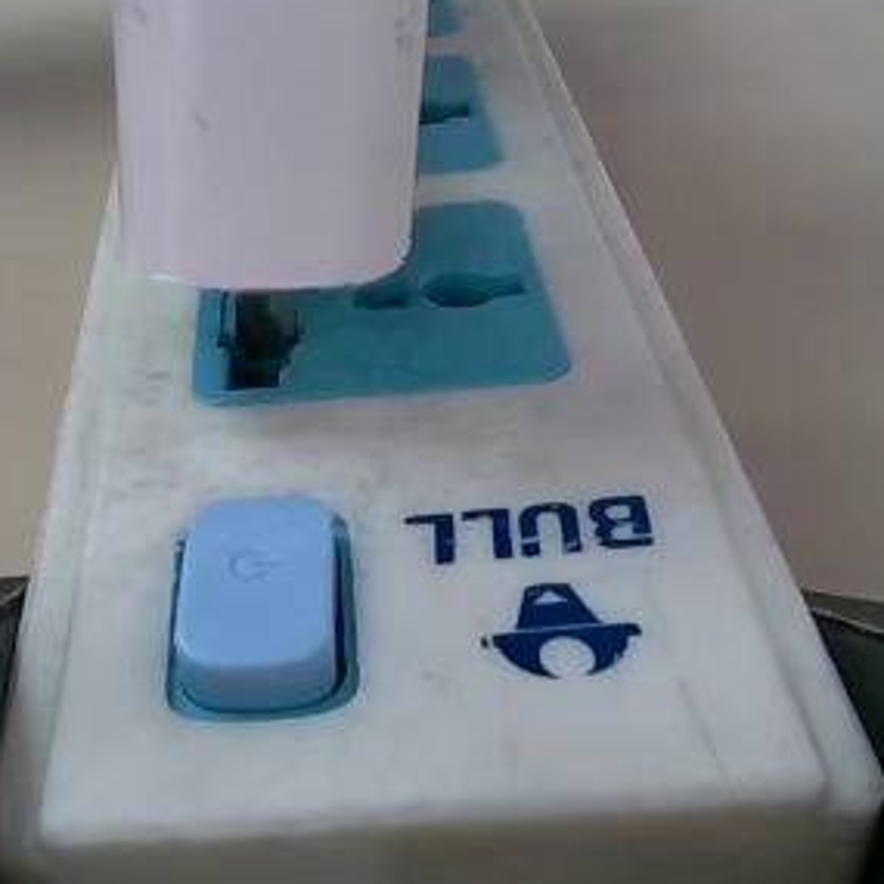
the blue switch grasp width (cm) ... 1
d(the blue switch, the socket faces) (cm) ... 4
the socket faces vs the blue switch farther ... socket faces
